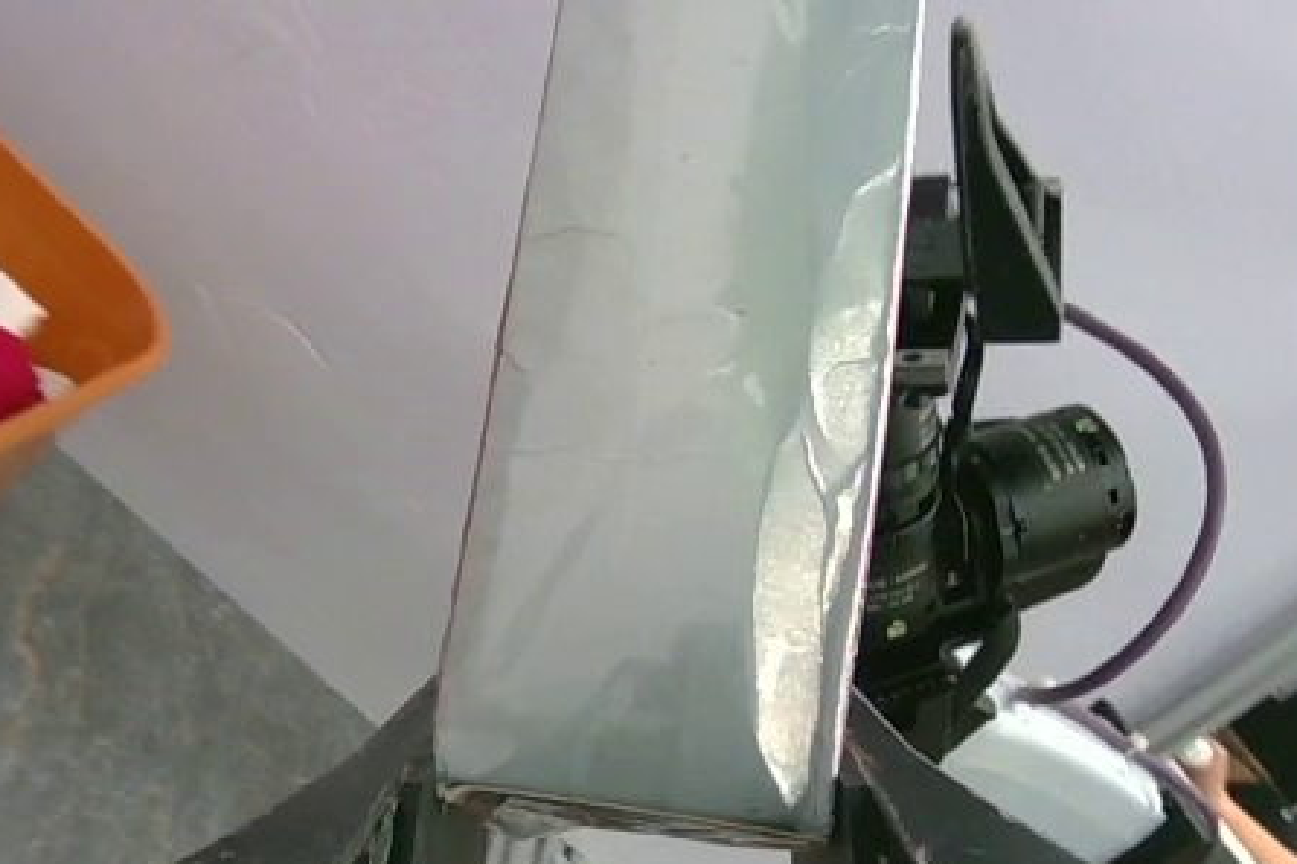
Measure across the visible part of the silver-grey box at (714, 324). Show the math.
Actual span ≈ 3.7 cm
Endpoints: (511, 298), (888, 347)
Apparent span = √((888 − 511)² + (347 − 298)²) = 380 px
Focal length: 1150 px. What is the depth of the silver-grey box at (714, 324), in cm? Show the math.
Depth = focal length × actual span ÷ apparent span = 1150 × 3.7 ÷ 380 = 11.2 cm
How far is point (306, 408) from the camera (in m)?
0.820
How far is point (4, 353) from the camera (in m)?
0.581
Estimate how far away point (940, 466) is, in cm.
38.7
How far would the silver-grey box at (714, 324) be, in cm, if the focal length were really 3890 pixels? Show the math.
Depth = focal length × actual span ÷ apparent span = 3890 × 3.7 ÷ 380 = 37.9 cm
